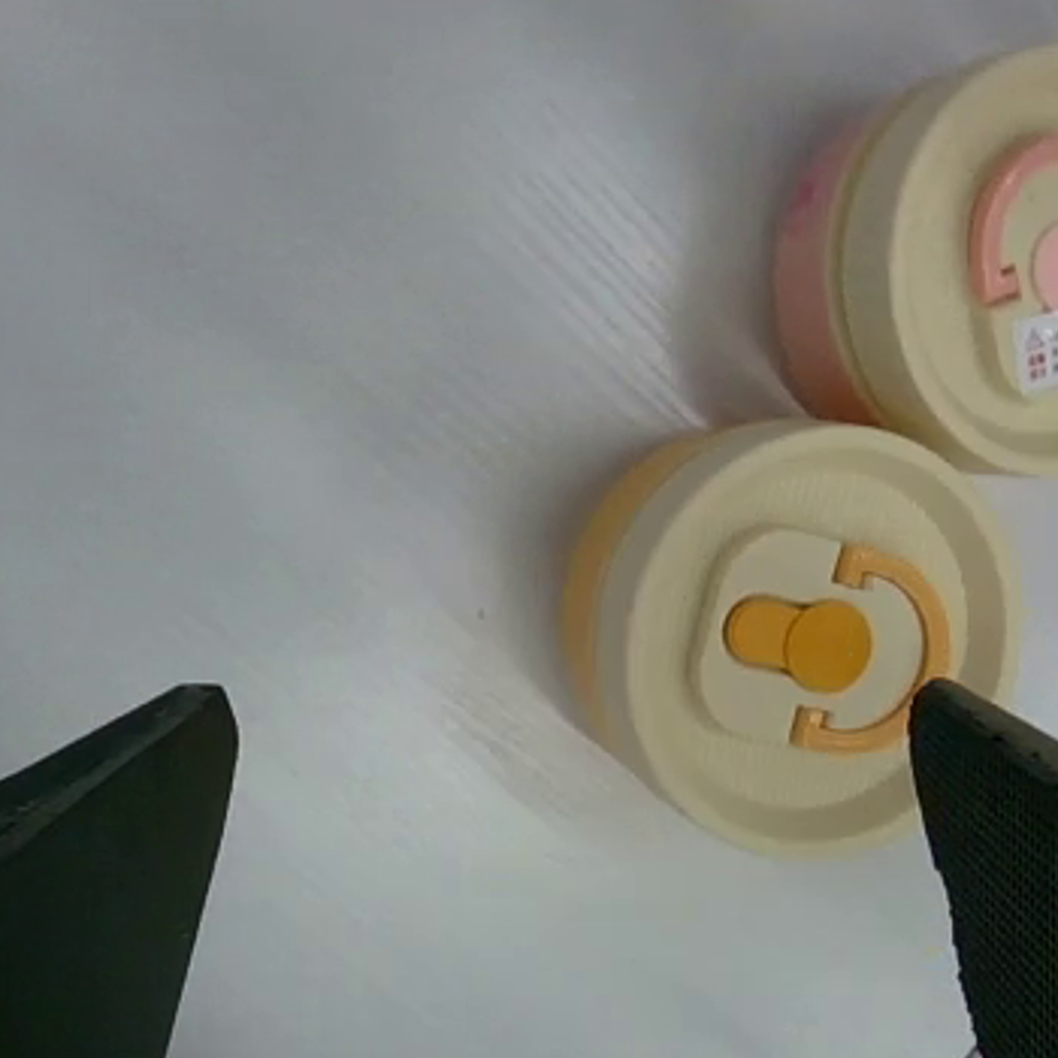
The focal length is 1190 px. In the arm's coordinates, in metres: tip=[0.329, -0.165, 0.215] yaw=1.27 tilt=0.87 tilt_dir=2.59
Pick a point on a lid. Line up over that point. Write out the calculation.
Lid: pixel (817, 572)
Where the gripper would land: (379, 604)
Offset right in the picture ≈ 0.106 m
Offset up in the picture ≈ 0.010 m
Picture right, in the arm's axes = (cos(yaw), sin(yaw)) = (cos(1.27), sin(1.27)) = (0.296, 0.955)
Picture up, in the arm's axes = (-sin(yaw), cos(yaw)) = (-0.955, 0.296)
Move = offset right × picture right + offset up × picture up = 0.106 × (0.296, 0.955) + 0.010 × (-0.955, 0.296) = (0.022, 0.104) m
Goal = tip + move = (0.329, -0.165) + (0.022, 0.104) = (0.351, -0.061) m
Length of the move = √(0.022² + 0.104²) = 0.106 m
Lined up already (within 0.02 m)? 0.106 ≥ 0.02, so no
